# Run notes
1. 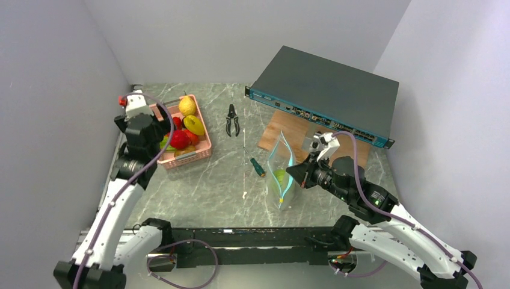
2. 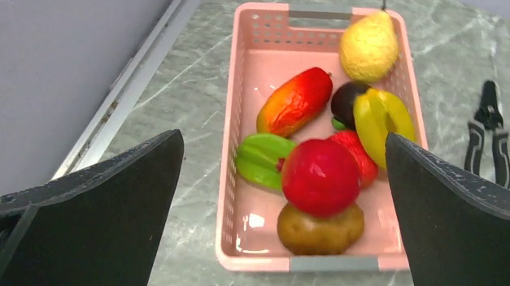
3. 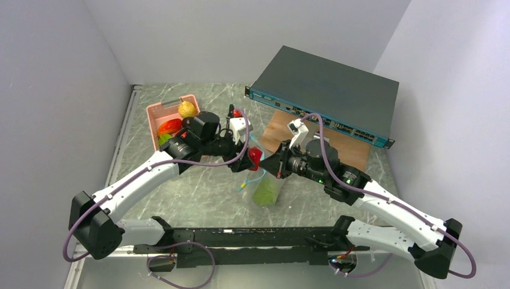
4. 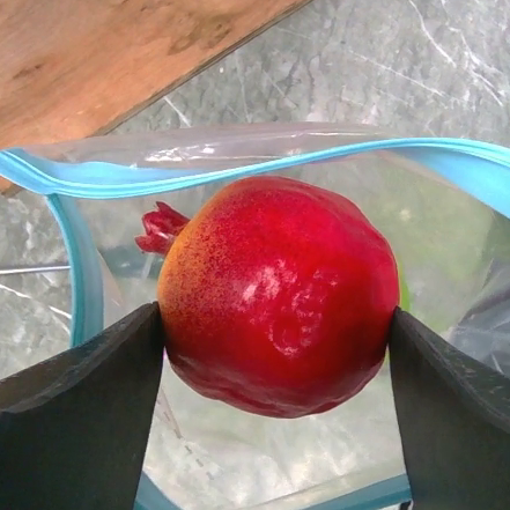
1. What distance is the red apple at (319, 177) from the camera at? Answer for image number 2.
The red apple at (319, 177) sits about 31.0 cm away.
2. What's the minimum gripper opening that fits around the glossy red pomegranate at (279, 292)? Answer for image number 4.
About 6.6 cm, judging by the image.
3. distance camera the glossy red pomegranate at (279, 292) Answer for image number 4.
Approximately 12.2 cm.
